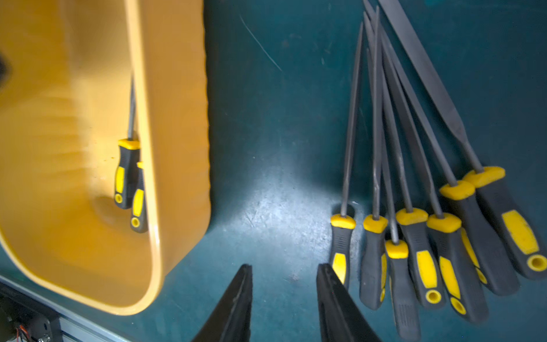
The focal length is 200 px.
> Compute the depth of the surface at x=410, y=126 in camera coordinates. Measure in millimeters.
118
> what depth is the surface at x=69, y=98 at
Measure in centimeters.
17.9
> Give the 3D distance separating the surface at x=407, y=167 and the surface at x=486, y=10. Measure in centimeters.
8.7
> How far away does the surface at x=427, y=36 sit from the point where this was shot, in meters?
0.112
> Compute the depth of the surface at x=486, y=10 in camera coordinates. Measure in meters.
0.103
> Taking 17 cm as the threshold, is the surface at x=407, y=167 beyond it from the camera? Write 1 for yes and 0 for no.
0
